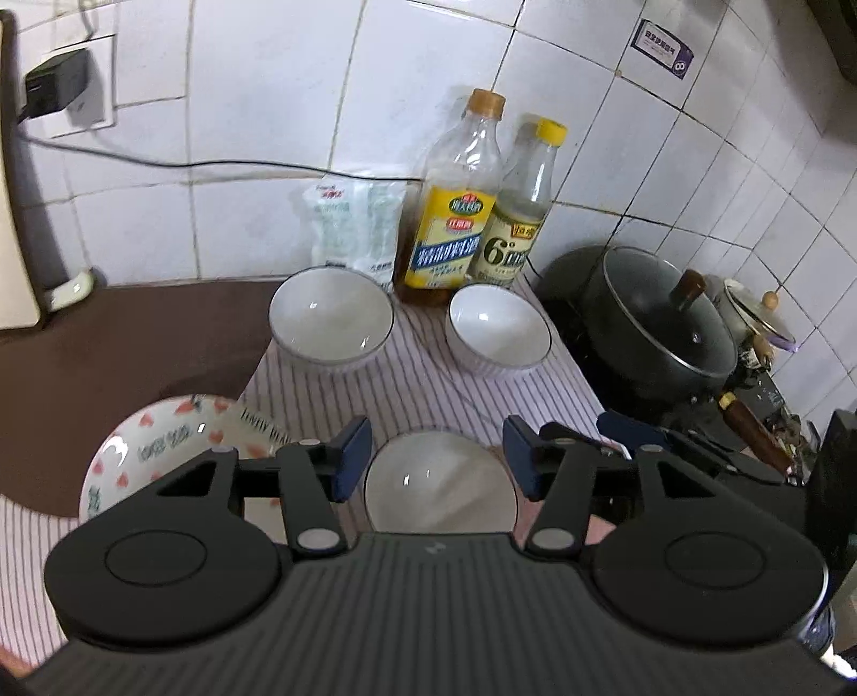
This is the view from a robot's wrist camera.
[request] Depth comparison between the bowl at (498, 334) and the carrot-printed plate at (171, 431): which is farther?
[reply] The bowl.
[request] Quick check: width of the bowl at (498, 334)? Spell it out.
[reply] Twelve centimetres.
